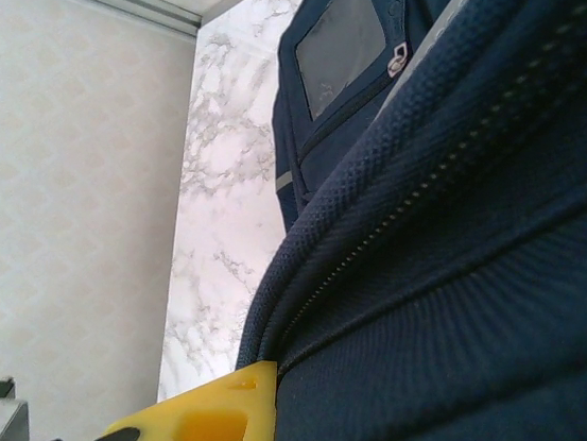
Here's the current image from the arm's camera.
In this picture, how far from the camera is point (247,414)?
approx. 6.8cm

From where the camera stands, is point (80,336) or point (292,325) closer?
point (292,325)

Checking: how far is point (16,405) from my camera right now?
approx. 14.8cm

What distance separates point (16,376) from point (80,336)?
approx. 9.5cm

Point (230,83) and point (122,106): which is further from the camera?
point (122,106)

